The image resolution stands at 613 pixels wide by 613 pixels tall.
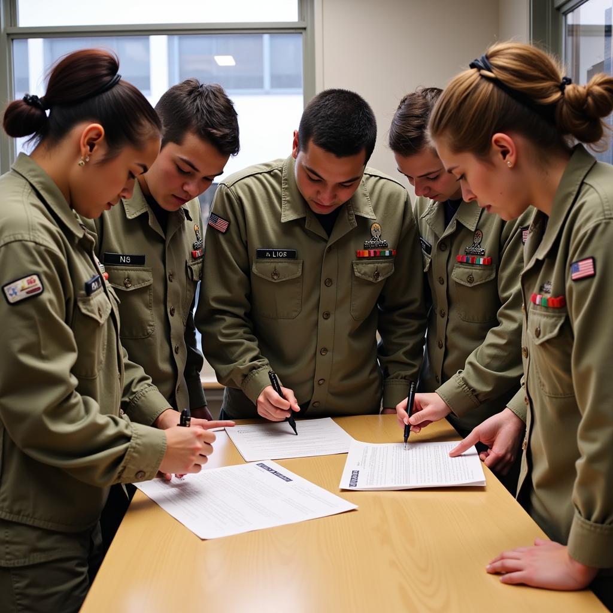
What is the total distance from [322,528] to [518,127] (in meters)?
0.78

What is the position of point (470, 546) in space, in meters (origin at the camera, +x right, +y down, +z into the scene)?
(0.28, 0.41, 1.10)

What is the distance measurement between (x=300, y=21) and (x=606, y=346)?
3010 millimetres

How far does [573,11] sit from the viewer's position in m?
2.79

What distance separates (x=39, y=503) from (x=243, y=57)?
293cm

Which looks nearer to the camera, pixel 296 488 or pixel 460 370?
pixel 296 488

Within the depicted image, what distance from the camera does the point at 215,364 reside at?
1812 mm

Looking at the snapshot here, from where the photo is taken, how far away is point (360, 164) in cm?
171

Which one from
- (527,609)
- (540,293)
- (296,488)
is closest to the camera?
(527,609)

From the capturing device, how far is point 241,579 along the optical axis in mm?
997

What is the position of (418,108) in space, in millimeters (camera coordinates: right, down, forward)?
(313, -553, 1783)

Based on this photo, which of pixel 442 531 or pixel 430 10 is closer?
pixel 442 531

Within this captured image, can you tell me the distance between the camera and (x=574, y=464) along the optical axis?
3.66 feet

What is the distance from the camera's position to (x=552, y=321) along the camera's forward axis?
1.05 metres

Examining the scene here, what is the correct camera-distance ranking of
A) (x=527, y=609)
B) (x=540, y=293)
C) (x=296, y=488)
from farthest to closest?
1. (x=296, y=488)
2. (x=540, y=293)
3. (x=527, y=609)

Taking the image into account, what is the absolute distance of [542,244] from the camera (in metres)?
1.11

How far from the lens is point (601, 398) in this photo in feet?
2.95

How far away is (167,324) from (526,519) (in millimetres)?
1034

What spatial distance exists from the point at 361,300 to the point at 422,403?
358 mm

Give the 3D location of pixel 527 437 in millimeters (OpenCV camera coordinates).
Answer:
(435, 258, 1260)

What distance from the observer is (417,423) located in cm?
161

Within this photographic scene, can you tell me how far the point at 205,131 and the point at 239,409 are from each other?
82 cm

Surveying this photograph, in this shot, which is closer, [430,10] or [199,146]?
[199,146]
